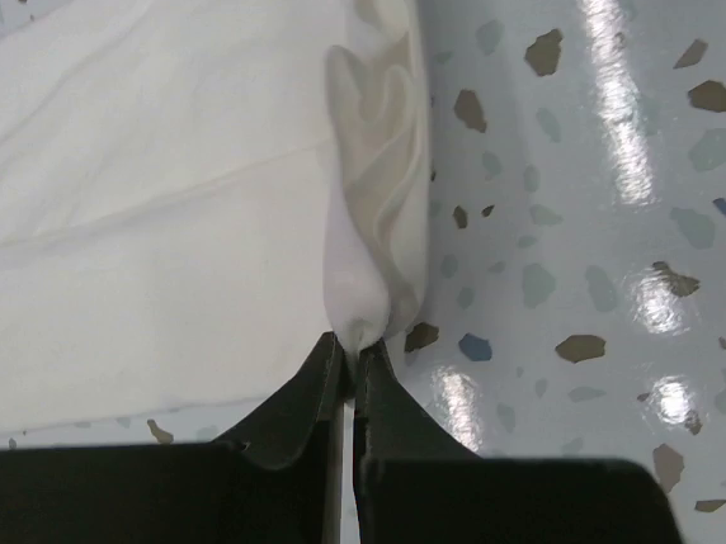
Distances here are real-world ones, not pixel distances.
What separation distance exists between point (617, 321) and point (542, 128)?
8.9 cm

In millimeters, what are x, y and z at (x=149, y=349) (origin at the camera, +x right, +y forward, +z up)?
(-122, 286, -44)

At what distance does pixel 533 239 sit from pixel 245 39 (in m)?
0.173

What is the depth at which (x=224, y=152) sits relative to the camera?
0.851ft

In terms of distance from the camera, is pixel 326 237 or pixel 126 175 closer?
pixel 326 237

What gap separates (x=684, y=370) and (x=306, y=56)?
0.222 m

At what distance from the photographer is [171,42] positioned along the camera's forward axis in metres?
0.263

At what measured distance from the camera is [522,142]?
0.699 feet

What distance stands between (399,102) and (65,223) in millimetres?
214

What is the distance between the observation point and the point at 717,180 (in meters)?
0.191

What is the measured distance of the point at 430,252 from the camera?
230 millimetres

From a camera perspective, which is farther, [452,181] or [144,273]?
[144,273]

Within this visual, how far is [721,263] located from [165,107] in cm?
27.6

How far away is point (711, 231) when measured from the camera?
0.634 feet

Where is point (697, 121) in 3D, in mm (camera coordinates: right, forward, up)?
(135, 191, 61)

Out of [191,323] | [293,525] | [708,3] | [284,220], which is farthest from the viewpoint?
[191,323]

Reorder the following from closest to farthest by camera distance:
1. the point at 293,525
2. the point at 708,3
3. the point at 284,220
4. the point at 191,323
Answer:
the point at 293,525
the point at 708,3
the point at 284,220
the point at 191,323

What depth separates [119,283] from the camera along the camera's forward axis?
0.288 m

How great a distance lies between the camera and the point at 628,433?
210 mm

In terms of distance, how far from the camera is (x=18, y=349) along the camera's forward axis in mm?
317

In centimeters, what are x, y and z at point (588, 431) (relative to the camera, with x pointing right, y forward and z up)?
(10.0, 21.5, -7.1)

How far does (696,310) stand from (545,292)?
0.197ft

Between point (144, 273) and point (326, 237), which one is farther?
point (144, 273)
